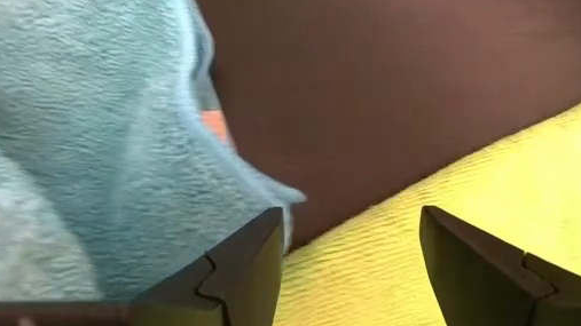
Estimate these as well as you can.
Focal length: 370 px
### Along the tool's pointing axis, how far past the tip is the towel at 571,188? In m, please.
0.063 metres

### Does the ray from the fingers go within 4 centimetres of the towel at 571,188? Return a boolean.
False

